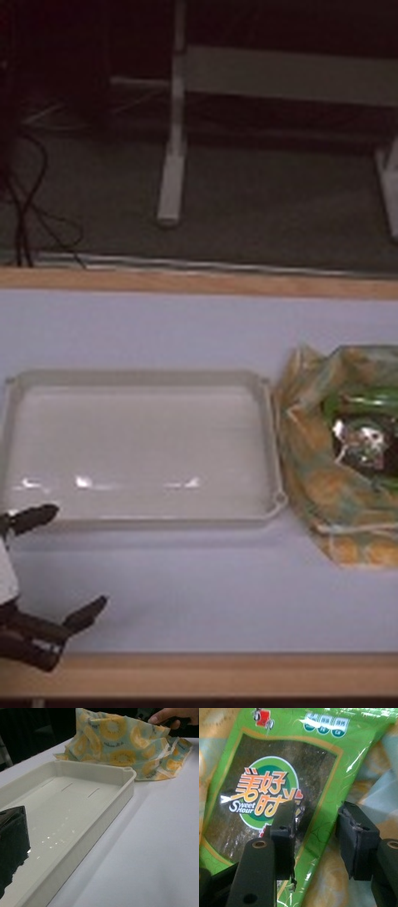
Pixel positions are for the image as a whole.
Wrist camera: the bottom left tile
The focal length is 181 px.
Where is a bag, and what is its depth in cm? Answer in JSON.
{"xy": [119, 741], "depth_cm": 31.2}
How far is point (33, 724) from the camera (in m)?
1.690
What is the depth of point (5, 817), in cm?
7.8
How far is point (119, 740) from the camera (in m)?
0.310
